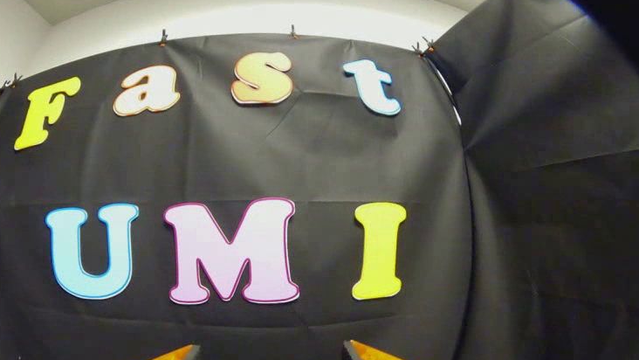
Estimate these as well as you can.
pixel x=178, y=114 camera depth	77 cm
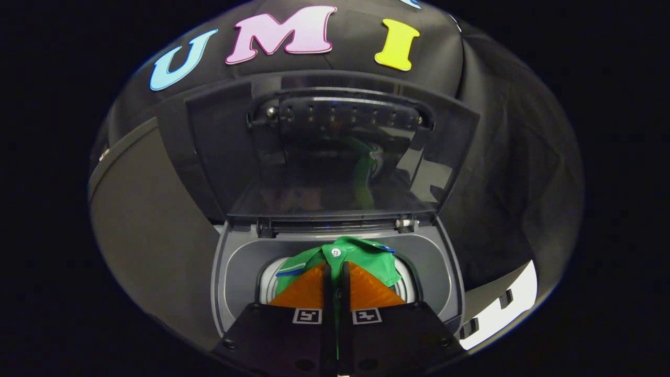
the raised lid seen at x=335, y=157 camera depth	20 cm
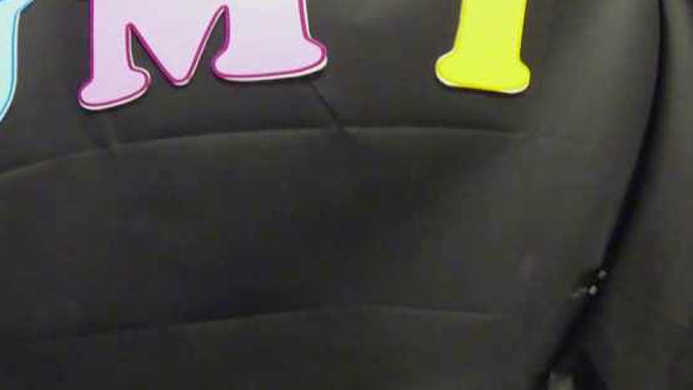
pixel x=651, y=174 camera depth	62 cm
